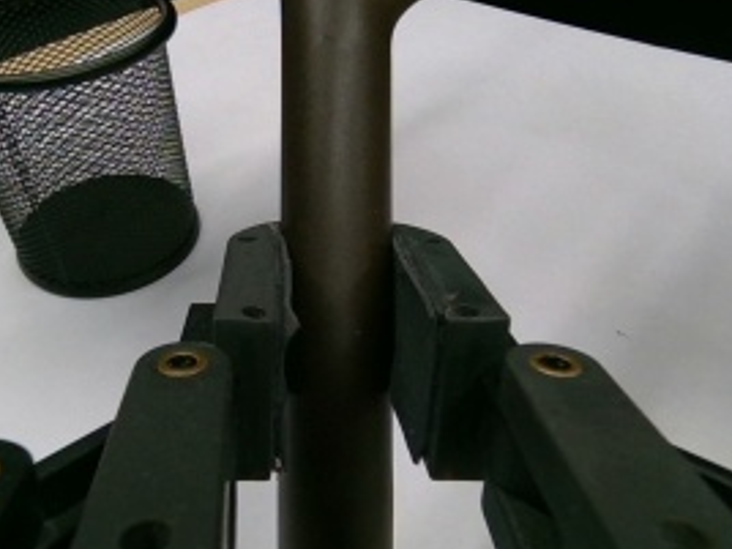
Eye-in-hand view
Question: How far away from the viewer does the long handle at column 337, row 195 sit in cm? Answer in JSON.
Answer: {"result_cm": 8.3}

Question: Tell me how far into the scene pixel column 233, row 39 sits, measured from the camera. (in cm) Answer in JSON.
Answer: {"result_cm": 42.5}

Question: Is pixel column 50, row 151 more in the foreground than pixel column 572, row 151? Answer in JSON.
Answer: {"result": true}

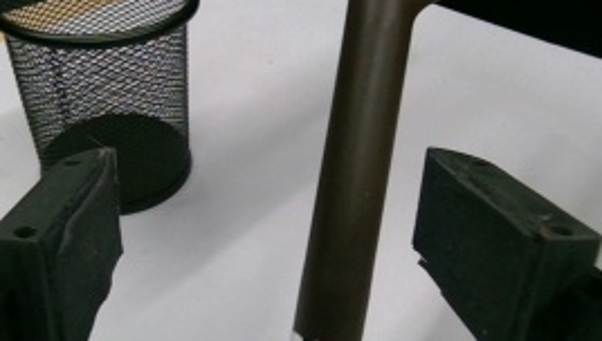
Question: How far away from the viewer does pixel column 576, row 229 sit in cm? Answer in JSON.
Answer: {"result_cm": 7.6}

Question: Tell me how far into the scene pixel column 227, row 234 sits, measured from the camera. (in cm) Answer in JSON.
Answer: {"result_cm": 24.0}

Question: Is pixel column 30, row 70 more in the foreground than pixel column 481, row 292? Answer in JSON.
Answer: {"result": false}

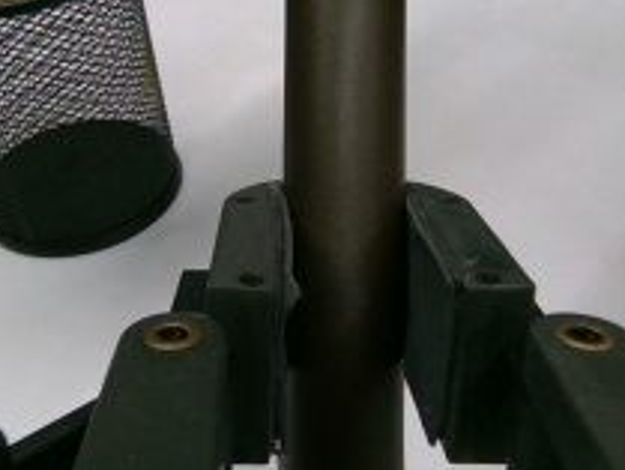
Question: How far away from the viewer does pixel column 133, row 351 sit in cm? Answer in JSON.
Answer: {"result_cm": 7.1}

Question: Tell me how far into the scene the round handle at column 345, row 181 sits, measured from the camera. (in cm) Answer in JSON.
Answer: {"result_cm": 9.0}

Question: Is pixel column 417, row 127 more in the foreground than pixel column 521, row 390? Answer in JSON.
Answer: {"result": false}

